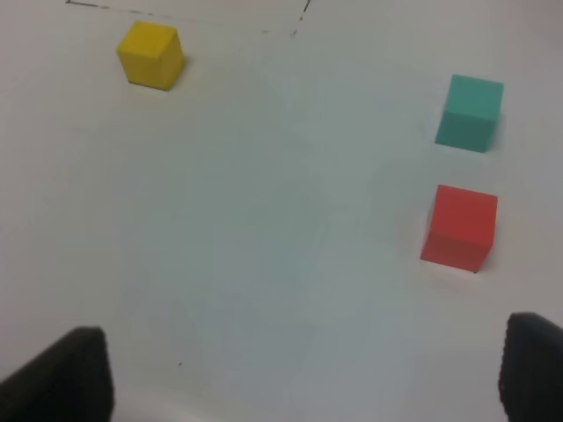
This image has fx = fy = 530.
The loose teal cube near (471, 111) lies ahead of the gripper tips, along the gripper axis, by 30.5 centimeters.
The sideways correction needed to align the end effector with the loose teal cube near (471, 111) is 14.2 centimeters to the right.
